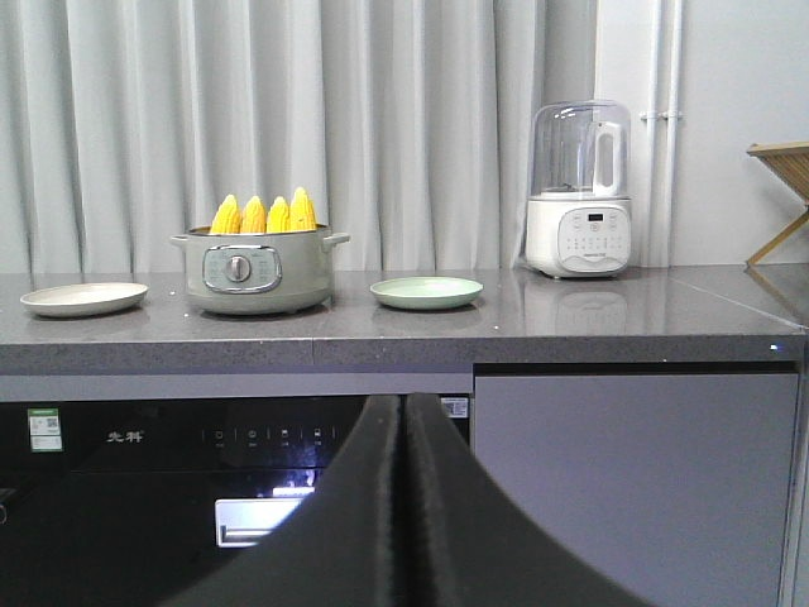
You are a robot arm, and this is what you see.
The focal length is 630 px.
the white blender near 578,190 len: 36.0 cm.
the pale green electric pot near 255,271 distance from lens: 95.8 cm.
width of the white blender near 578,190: 21.4 cm.
